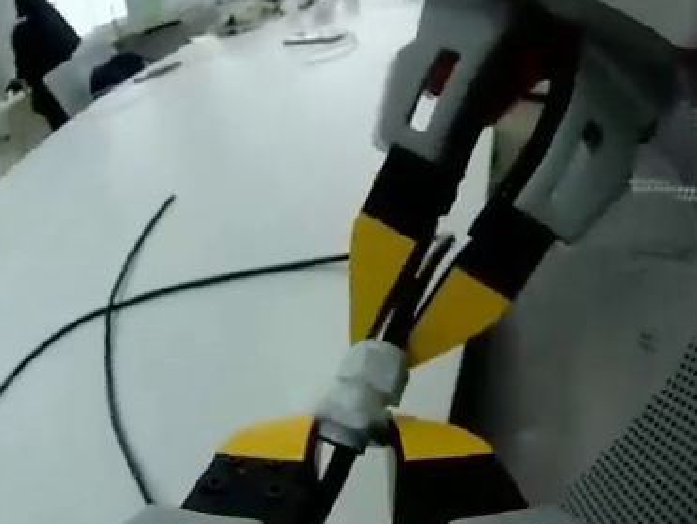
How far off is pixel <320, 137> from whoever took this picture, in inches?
20.8 in
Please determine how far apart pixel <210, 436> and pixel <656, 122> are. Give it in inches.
11.8 in
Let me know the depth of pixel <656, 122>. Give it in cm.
8.1 cm
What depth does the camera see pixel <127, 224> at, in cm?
46.3 cm
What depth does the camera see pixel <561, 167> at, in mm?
96 mm
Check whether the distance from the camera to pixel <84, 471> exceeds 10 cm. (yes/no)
yes
